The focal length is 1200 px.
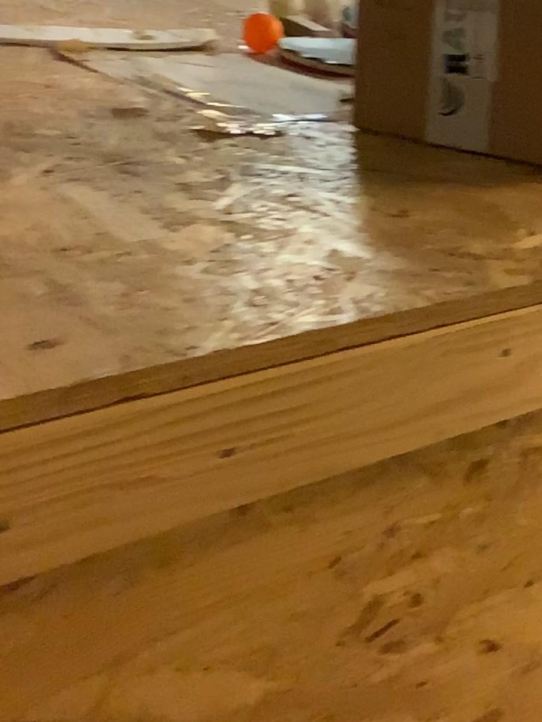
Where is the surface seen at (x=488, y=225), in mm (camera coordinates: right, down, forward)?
(125, -77, 682)

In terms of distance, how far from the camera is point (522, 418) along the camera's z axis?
0.65 meters

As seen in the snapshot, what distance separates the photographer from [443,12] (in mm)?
812

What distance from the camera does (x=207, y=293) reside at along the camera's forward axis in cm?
55

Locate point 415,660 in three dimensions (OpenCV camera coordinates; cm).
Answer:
(8, 17, 68)

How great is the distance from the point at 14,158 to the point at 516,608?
42 centimetres

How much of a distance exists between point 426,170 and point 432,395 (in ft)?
0.84

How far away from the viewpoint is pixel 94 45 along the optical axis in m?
1.17

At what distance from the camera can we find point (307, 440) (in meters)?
0.54

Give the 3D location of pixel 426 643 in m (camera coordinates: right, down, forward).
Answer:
(0.09, 0.16, 0.68)

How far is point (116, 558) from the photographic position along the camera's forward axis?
1.72ft

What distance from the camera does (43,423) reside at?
1.50 ft

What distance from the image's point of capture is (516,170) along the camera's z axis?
2.62 ft

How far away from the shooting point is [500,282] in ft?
1.96

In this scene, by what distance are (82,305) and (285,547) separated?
0.51ft
